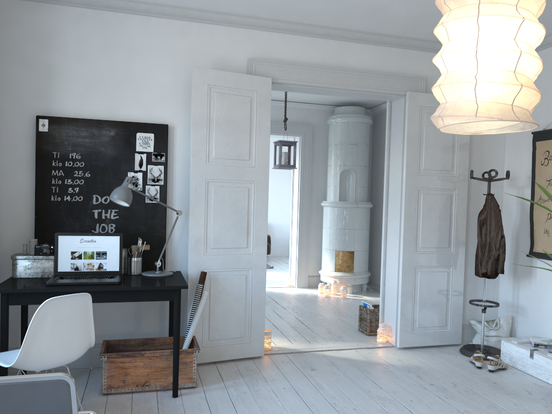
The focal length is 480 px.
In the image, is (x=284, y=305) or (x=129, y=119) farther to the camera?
(x=284, y=305)

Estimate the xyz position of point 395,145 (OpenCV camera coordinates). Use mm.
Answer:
(1129, -662, 4521)

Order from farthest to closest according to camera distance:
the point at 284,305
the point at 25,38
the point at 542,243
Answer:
the point at 284,305 > the point at 542,243 > the point at 25,38

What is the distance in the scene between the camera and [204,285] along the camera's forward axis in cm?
379

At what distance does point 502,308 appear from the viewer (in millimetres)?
4691

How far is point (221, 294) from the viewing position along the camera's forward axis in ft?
12.7

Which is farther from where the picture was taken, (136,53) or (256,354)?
(256,354)

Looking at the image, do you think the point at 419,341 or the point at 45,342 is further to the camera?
the point at 419,341

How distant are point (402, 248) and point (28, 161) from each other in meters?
3.17

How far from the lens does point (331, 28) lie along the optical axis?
4064mm

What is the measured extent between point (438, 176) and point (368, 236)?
9.19ft

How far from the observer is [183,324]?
154 inches

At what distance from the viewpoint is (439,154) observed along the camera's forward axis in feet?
14.5

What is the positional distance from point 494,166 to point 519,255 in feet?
2.93

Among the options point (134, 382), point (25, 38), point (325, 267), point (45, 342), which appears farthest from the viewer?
point (325, 267)

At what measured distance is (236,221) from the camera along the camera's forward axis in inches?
153

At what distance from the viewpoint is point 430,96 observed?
4.36 meters

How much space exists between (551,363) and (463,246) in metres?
1.26

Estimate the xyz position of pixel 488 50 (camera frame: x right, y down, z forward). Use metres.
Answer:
(0.63, -0.49, 1.42)

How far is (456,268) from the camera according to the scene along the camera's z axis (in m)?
4.50

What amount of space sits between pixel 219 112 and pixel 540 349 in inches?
126

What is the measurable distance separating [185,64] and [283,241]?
789 centimetres

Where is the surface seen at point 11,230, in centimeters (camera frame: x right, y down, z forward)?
(-197, 11, 355)
